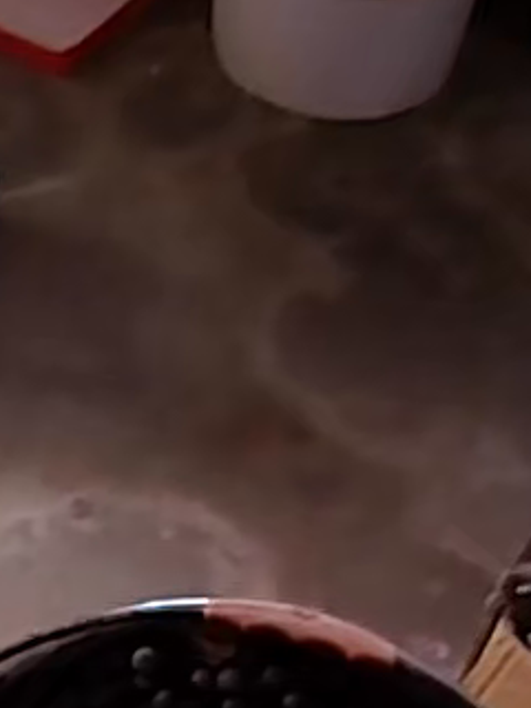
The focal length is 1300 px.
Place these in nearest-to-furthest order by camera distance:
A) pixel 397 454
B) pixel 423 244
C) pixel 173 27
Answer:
pixel 397 454
pixel 423 244
pixel 173 27

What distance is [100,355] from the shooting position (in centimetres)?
114.9

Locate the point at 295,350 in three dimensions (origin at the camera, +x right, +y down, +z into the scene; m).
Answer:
(0.026, -0.002, 1.185)

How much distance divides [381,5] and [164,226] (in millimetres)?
288

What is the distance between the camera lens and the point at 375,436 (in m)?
1.130

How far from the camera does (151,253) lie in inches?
48.66

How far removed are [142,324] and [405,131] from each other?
0.361 m

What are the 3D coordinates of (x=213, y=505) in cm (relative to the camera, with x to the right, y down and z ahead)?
(-4.2, 12.3, 105.5)

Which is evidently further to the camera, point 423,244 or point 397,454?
point 423,244

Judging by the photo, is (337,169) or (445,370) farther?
(337,169)

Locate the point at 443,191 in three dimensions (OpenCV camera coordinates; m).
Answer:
(0.169, -0.154, 1.299)

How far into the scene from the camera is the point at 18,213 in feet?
4.052

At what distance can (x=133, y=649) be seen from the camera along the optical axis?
60.8cm

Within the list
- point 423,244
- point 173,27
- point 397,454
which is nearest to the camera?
point 397,454

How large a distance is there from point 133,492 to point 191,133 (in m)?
0.427

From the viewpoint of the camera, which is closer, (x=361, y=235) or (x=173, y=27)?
(x=361, y=235)

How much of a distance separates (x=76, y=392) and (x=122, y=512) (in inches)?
5.21

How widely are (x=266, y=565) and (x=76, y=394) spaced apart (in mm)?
231

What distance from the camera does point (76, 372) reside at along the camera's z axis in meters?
1.129

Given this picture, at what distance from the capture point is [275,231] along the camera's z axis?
1.258 metres

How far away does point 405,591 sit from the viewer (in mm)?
1003

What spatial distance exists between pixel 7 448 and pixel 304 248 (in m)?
0.356

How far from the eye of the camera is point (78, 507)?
3.381ft
